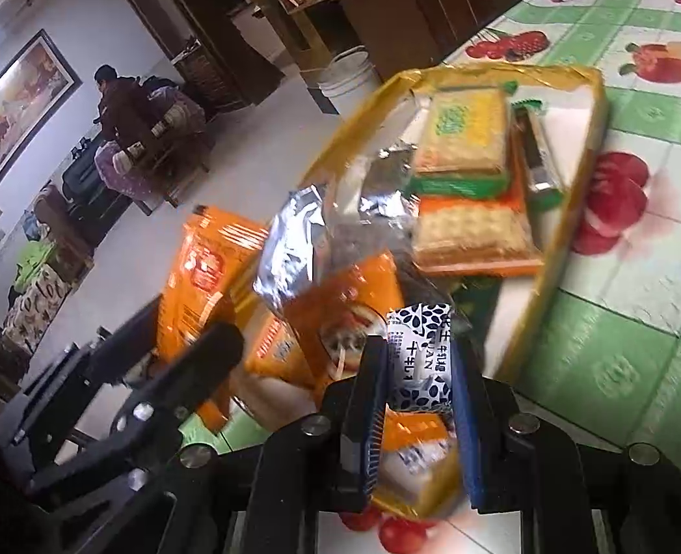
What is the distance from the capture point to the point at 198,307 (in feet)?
0.481

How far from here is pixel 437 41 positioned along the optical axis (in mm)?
1272

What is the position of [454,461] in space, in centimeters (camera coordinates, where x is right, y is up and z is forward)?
(4.1, -7.2, 13.9)

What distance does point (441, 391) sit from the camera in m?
0.114

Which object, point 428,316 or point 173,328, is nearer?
point 428,316

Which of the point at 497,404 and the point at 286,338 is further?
the point at 286,338

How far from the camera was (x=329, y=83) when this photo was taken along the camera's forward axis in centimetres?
181.4

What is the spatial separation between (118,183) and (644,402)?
353.8 centimetres

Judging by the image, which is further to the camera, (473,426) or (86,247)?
(86,247)

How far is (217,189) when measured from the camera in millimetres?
2673

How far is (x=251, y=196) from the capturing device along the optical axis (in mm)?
2286

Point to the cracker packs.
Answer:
(464,181)

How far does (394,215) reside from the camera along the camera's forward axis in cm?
24.7

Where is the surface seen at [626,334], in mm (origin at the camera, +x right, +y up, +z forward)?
(130, -30, 150)

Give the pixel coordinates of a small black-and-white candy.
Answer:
[421,357]

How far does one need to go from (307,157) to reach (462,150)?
6.940ft

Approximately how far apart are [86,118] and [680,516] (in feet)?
16.672

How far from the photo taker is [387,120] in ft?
1.078

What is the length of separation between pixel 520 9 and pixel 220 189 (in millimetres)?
2498
